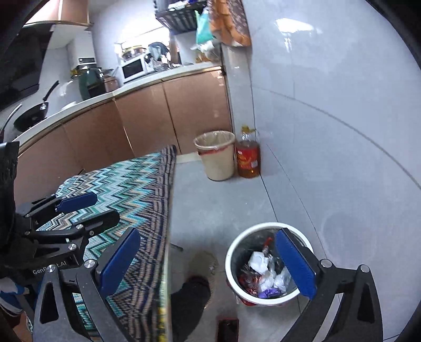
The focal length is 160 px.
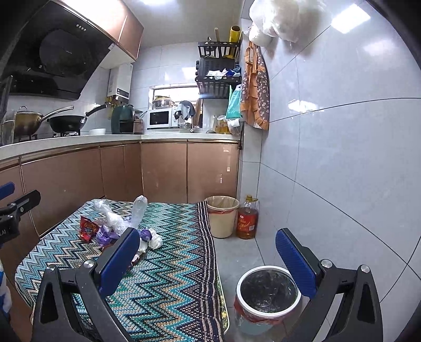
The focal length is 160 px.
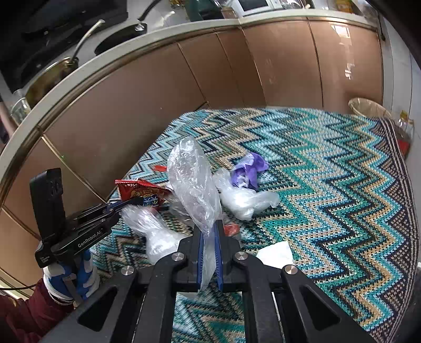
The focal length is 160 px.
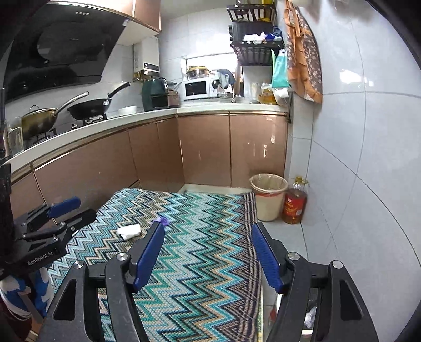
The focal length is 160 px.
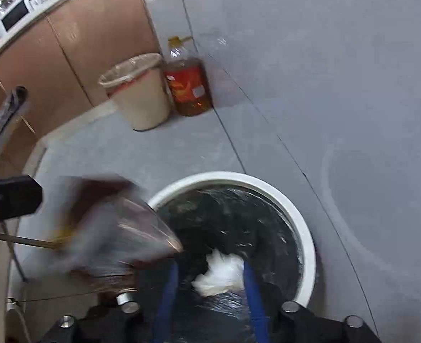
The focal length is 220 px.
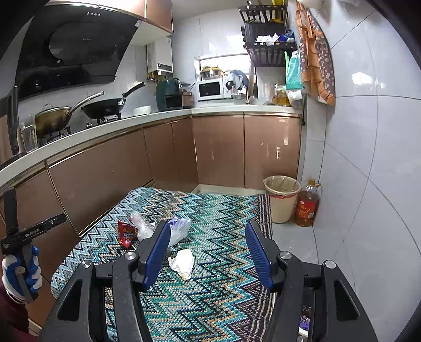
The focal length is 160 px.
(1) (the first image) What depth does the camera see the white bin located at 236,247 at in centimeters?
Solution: Around 43.6 centimeters.
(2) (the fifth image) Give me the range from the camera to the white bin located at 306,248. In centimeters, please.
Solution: Roughly 22.9 centimeters.
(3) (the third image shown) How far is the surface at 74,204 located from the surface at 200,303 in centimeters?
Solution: Looks like 45.4 centimeters.
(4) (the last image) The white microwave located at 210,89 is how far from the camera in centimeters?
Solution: I'd estimate 161.9 centimeters.
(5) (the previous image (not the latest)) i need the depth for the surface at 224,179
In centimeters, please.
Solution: 31.3 centimeters.
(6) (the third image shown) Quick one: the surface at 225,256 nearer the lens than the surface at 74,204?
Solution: Yes
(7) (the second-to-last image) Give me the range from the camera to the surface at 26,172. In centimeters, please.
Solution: I'd estimate 91.2 centimeters.
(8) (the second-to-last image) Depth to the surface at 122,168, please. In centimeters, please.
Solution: That's 80.6 centimeters.
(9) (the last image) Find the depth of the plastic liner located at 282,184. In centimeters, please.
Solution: The plastic liner located at 282,184 sits about 113.9 centimeters away.
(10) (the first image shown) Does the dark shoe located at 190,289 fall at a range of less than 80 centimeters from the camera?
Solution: Yes
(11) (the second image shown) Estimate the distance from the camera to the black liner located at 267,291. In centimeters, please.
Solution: Depth: 55.4 centimeters.
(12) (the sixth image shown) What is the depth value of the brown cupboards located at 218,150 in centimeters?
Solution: About 136.0 centimeters.
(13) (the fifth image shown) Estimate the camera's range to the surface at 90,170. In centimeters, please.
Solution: Approximately 84.9 centimeters.
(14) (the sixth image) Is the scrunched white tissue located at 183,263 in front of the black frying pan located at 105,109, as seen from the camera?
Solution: Yes
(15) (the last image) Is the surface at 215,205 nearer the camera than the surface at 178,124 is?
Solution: Yes
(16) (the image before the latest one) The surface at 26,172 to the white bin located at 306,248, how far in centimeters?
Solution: Close to 133.0 centimeters.
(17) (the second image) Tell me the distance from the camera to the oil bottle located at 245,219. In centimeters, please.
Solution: That's 119.2 centimeters.
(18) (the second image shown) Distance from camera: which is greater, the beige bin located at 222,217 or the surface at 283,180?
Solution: The beige bin located at 222,217 is the farther one.
